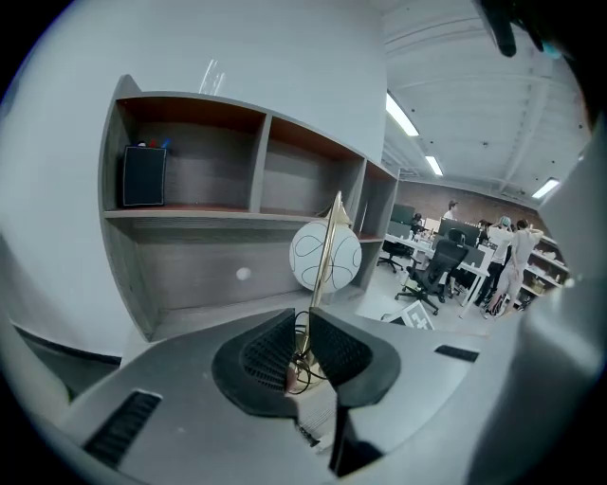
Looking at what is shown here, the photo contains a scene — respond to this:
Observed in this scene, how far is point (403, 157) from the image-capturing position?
8.468ft

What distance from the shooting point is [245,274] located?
417mm

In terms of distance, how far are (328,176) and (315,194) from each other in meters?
0.080

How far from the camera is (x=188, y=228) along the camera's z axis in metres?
0.293

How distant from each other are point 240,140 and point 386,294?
202.8cm

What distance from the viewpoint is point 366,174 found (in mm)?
493

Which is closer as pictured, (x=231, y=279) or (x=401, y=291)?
(x=231, y=279)

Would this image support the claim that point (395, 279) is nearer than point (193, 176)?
No

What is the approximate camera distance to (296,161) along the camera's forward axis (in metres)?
0.377

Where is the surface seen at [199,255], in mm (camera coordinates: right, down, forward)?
(-269, 34, 328)

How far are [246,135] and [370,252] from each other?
0.612 m

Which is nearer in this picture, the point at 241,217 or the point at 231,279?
the point at 241,217

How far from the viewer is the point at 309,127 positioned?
245mm

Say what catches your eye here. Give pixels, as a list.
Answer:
- shade (306,254)
- black box (145,175)

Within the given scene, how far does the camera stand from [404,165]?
284.5cm

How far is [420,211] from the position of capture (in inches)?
130.26

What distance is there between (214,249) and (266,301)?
0.813ft

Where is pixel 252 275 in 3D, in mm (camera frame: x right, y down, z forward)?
(-156, 104, 432)
